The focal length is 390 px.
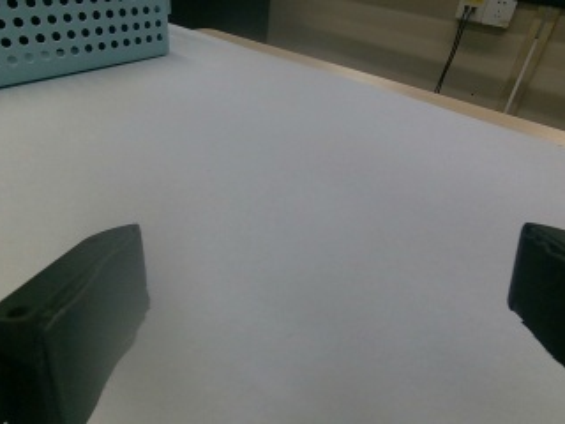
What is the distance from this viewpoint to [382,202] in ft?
0.851

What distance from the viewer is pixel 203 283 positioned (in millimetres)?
196

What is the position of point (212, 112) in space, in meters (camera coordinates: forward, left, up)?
(0.358, 0.065, 0.093)

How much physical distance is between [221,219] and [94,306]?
163 mm

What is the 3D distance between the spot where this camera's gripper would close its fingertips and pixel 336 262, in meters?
0.103

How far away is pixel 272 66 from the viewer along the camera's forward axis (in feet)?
1.573

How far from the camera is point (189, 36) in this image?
564 millimetres

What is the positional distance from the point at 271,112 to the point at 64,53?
22.3 centimetres

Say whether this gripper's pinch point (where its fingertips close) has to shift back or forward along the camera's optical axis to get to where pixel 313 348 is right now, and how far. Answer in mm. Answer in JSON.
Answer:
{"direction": "forward", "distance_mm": 57}

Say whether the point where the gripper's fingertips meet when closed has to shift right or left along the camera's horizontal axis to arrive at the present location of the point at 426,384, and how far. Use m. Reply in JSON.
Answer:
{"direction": "right", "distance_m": 0.048}

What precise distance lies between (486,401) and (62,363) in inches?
6.18

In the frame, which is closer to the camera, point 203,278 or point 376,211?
point 203,278

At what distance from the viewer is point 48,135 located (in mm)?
306

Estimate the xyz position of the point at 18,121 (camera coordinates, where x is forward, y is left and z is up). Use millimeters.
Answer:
(323, 220, 76)

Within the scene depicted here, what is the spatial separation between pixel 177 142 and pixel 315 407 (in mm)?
230

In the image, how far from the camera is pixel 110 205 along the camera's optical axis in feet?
0.789

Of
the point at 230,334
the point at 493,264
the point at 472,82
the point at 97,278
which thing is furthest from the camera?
the point at 472,82

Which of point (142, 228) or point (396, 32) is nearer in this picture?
point (142, 228)

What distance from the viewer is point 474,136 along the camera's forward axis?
0.351m

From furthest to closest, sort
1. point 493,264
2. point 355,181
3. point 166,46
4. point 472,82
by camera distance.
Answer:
point 472,82 → point 166,46 → point 355,181 → point 493,264

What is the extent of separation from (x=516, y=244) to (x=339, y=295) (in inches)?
4.84

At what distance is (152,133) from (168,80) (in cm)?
12.5

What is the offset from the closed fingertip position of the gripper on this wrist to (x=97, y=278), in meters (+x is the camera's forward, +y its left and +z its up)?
(-0.037, 0.047, -0.007)

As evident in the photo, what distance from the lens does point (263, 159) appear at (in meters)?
0.296

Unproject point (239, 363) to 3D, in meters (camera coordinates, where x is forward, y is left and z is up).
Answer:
(0.162, 0.018, -0.063)

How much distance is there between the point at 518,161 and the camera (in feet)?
1.045

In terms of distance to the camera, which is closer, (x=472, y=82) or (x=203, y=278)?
(x=203, y=278)
